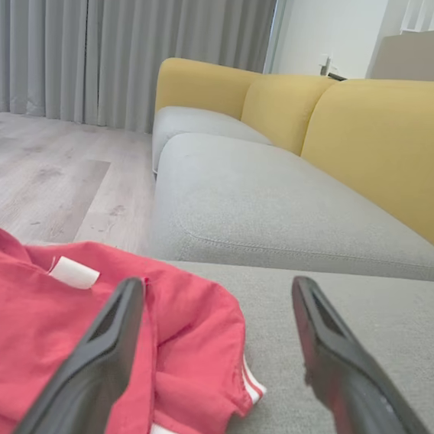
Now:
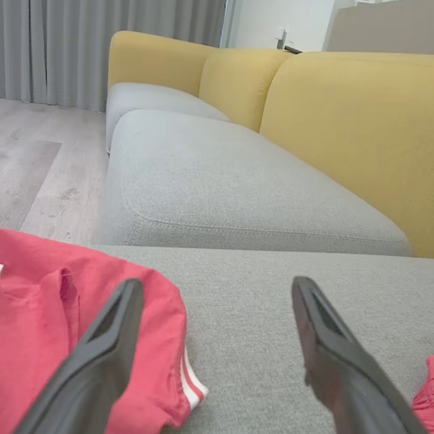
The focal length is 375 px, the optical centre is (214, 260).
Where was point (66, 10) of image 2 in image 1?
[120, 38]
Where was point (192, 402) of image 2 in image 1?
[253, 398]
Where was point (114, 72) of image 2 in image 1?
[162, 96]
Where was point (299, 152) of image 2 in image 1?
[340, 176]
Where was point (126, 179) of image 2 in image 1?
[177, 199]
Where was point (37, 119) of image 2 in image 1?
[88, 139]
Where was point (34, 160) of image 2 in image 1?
[85, 177]
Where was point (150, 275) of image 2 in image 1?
[214, 288]
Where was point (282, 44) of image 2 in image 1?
[325, 71]
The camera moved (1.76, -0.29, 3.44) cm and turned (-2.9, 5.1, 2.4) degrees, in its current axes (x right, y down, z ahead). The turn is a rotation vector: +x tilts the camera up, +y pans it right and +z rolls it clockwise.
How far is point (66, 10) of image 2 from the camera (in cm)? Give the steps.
Match in image 1: (120, 38)
Lens distortion: too large to triangulate
Depth ≈ 282.7 cm
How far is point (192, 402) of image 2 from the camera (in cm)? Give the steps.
Match in image 1: (253, 398)
Lens distortion: small
With the camera's turn undone = (253, 398) rotated by (2.9, -5.1, -2.4) degrees = (224, 375)
Disparity in x = 224 − 192 = 32 px
Pixels from centre = 224 − 214 = 10 px
Depth = (focal length × move right − pixels from centre × move ahead) / disparity = (375 × 1.76 − 10 × 3.44) / 32 = (660 − 34.4) / 32 = 625.6 / 32 = 19.6 cm
